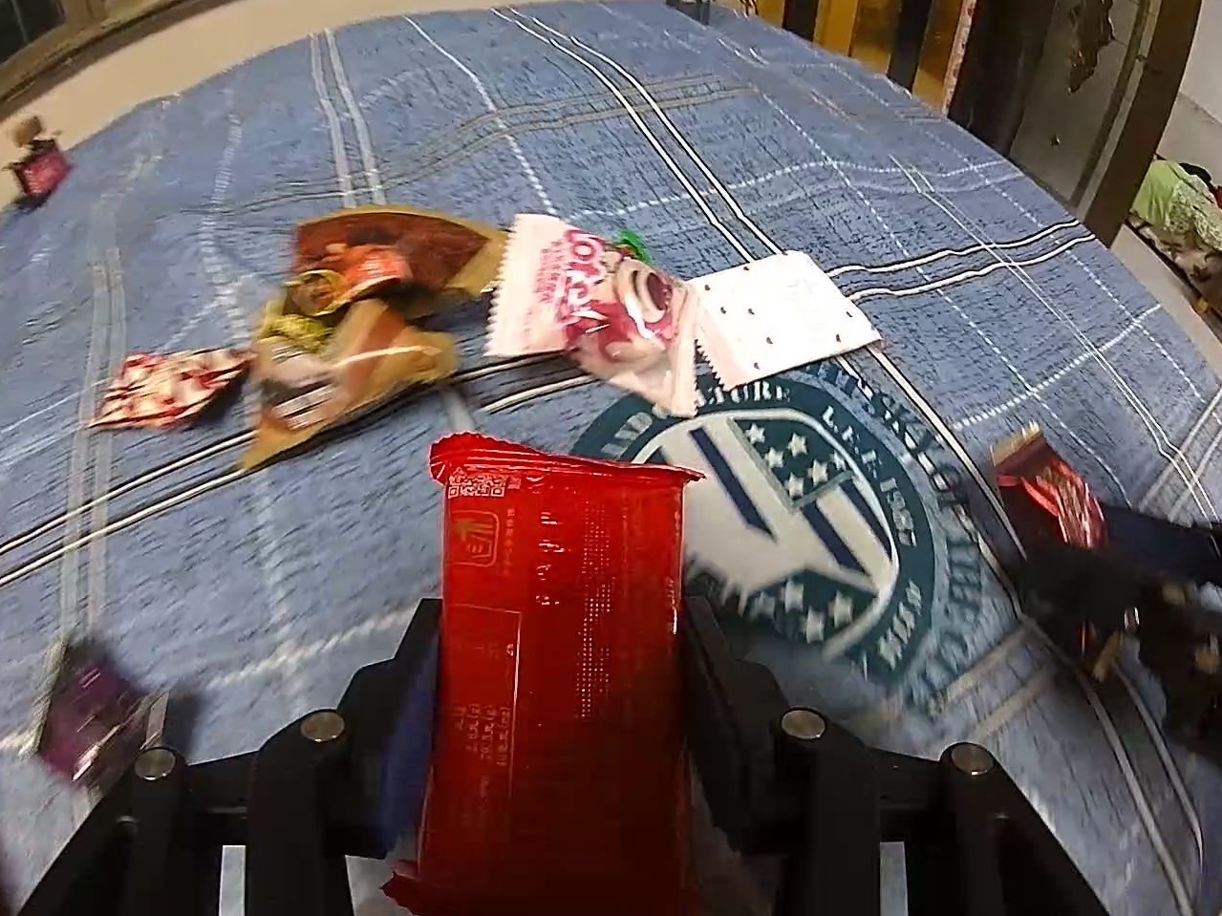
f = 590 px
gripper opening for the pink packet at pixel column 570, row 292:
4.0 centimeters.
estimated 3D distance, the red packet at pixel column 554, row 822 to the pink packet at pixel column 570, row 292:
14.1 centimeters.
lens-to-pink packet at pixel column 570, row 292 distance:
17.2 centimeters.
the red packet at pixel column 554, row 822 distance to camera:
9.0 centimeters.
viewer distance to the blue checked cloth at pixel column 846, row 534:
15.8 centimeters.
